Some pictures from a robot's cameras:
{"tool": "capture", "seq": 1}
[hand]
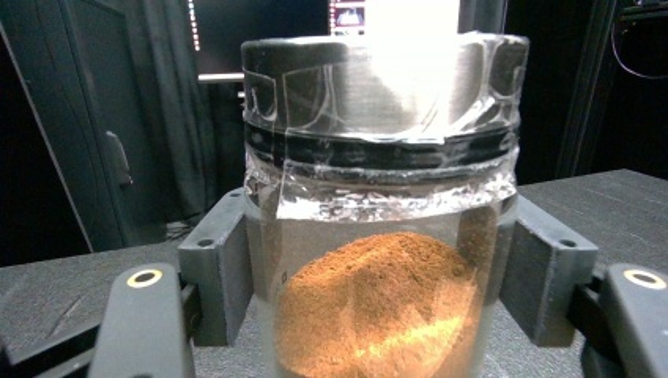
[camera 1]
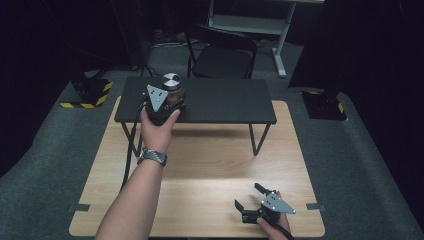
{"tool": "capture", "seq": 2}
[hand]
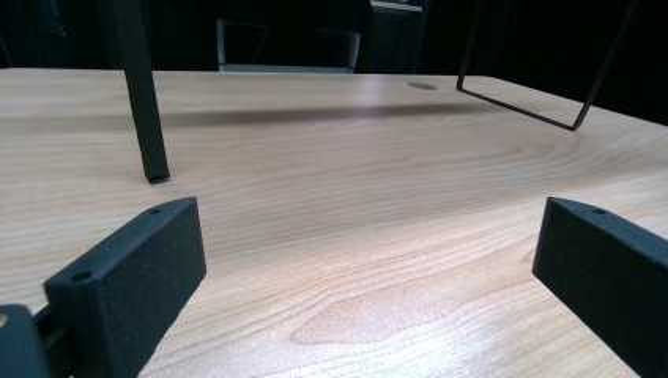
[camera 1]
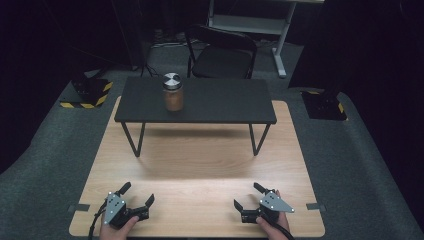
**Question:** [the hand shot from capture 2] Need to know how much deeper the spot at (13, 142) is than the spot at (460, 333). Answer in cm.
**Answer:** About 11.5 centimeters further away.

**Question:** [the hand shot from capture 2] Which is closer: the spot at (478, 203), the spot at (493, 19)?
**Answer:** The spot at (478, 203) is the nearer one.

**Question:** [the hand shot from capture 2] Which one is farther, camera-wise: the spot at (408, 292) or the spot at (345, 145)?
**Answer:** the spot at (345, 145)

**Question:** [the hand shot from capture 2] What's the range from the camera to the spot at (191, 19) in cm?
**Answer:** Close to 175.0 centimeters.

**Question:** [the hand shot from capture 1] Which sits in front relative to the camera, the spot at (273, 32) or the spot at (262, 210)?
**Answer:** The spot at (262, 210), it seems.

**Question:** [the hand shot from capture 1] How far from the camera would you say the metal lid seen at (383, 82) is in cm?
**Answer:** Its depth is about 5.4 centimeters.

